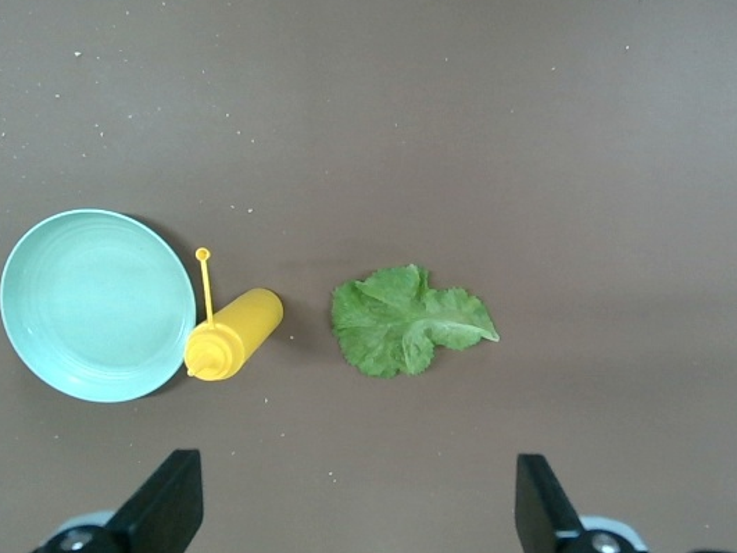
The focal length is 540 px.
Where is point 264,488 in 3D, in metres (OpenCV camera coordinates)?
(-0.114, 0.233, 0.599)

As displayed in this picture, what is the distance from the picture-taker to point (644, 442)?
55.7cm

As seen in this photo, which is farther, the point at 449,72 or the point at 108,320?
the point at 108,320

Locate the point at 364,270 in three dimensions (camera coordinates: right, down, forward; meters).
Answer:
(-0.004, -0.007, 0.549)

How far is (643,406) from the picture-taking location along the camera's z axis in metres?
0.55

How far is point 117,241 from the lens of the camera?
1.818 ft

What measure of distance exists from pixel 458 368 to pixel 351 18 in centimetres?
36.3

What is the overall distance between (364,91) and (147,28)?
0.22m

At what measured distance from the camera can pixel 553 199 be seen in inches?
20.55

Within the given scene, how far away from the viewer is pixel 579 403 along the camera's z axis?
0.56 metres

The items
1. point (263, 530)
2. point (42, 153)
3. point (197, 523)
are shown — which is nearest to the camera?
point (197, 523)

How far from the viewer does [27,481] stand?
62.0 cm

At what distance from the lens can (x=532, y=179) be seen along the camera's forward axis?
0.52 m

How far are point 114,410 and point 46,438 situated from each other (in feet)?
0.28

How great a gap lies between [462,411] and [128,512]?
48.1cm

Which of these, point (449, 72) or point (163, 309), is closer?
point (449, 72)

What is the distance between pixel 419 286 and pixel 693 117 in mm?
313

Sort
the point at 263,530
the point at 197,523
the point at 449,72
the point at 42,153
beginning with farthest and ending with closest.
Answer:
the point at 263,530
the point at 42,153
the point at 449,72
the point at 197,523

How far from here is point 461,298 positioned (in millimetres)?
541

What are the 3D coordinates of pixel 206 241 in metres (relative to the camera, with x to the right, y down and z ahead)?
(-0.165, -0.036, 0.556)

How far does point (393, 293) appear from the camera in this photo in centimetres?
53.2

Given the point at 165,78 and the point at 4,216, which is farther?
the point at 4,216

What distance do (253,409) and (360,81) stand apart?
1.169 ft
